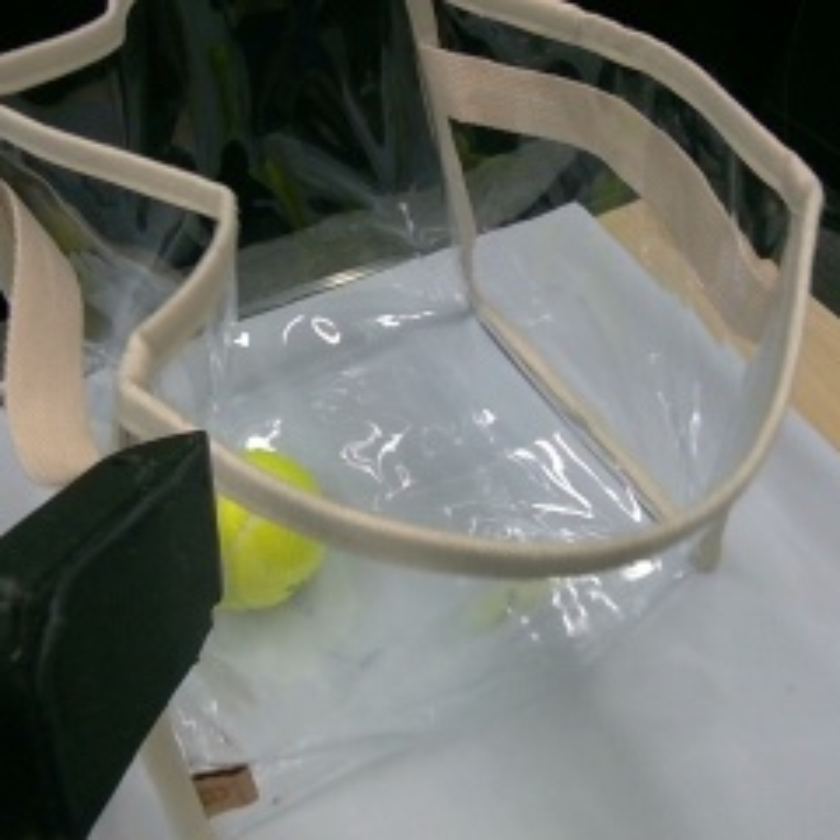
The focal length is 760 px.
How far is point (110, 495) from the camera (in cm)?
7.3
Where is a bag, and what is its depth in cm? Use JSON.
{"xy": [397, 236], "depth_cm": 40.6}
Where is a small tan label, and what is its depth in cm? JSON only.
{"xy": [225, 789], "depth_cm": 25.3}
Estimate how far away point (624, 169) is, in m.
0.290
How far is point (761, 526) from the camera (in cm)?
36.9
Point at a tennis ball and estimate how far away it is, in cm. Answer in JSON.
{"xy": [271, 558], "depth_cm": 29.4}
